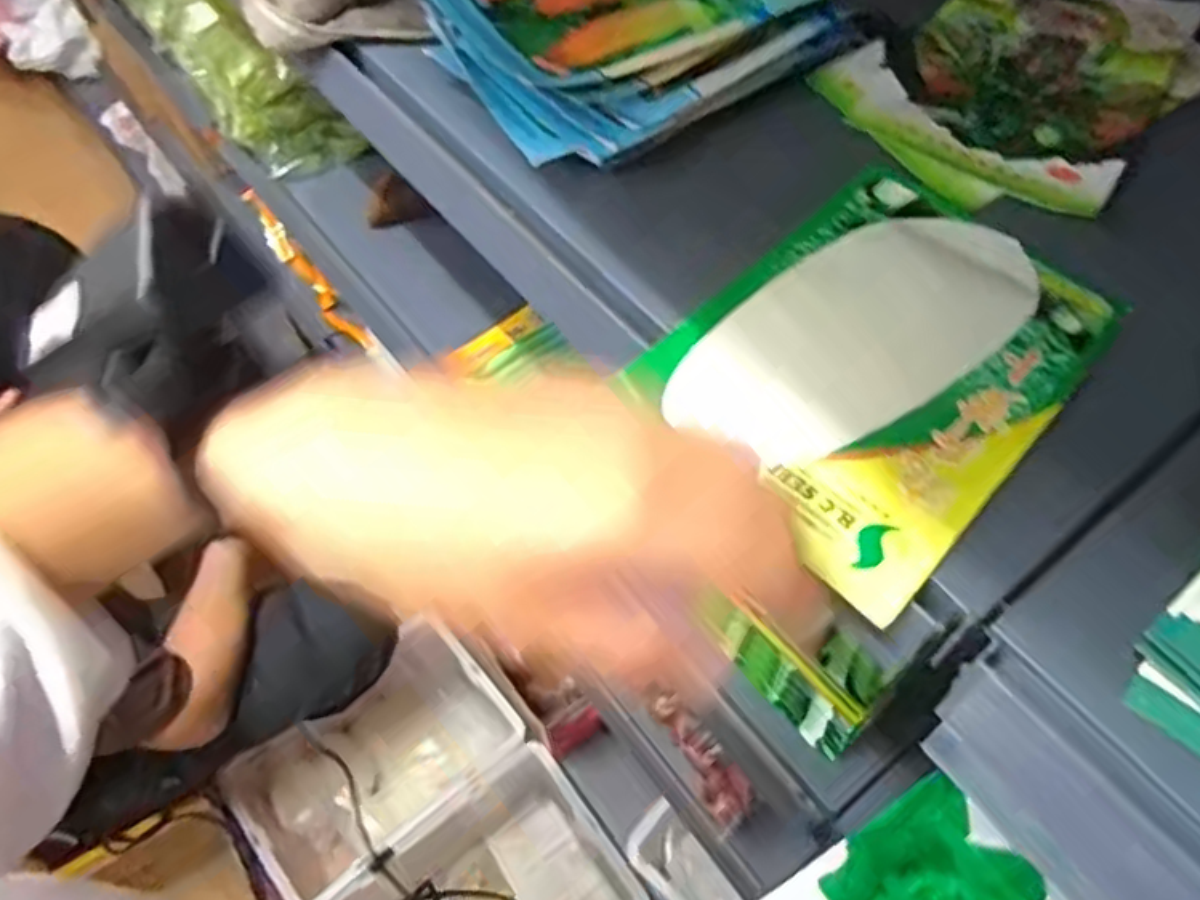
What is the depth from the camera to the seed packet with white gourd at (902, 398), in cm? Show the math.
Edges: (1095, 289), (849, 605)
Actual size across the view ≈ 15.5 cm
Size in pixels = √((1095 − 849)² + (605 − 289)²) = 400 px
Focal length ≈ 890 px
Distance = focal length × actual size ÷ size in pixels = 890 × 15.5 ÷ 400 = 34.5 cm
